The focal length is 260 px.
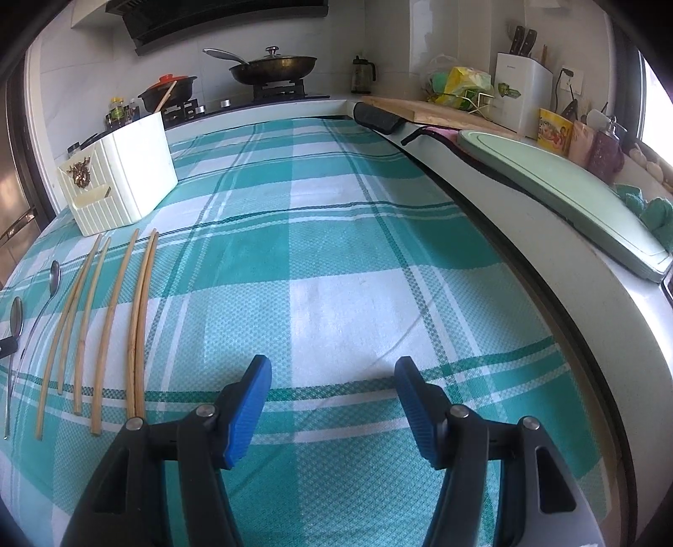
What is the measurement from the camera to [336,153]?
0.359 meters

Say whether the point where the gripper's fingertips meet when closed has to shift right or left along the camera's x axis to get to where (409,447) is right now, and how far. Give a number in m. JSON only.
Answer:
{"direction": "right", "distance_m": 0.033}

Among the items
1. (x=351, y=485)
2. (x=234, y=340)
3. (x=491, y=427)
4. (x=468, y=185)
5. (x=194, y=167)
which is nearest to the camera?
(x=491, y=427)

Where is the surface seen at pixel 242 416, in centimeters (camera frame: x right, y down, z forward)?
(-3.0, 4.2, 7.5)

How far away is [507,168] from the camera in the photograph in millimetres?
151

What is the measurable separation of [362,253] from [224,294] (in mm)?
103

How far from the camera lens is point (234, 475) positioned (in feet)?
0.290

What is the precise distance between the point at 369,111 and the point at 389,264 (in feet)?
1.386

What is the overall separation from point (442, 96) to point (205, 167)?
0.659m

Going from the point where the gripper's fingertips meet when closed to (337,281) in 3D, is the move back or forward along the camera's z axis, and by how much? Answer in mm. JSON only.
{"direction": "forward", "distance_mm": 41}

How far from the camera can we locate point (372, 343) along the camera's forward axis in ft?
0.448

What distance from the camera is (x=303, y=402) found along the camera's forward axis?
116 mm

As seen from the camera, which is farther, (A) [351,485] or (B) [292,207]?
(B) [292,207]

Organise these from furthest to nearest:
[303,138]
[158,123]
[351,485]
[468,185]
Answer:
[303,138]
[158,123]
[468,185]
[351,485]

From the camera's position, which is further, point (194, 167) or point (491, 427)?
point (194, 167)

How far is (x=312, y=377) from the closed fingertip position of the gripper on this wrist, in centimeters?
1.4

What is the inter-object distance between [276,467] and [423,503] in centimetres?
6.6

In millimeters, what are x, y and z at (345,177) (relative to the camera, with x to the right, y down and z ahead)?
(16, -136, 291)

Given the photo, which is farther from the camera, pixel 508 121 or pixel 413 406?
pixel 508 121

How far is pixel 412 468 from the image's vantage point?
3.53 inches

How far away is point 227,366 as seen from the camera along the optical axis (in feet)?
0.422

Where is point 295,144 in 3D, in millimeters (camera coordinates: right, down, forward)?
(-67, -266, 413)

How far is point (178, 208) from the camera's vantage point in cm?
26.5

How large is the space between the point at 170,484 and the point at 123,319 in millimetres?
130

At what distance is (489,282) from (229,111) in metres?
0.775

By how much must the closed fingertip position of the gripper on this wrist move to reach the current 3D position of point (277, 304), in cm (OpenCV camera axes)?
(-3.5, -2.8, 2.9)

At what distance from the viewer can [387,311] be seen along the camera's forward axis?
0.497 ft
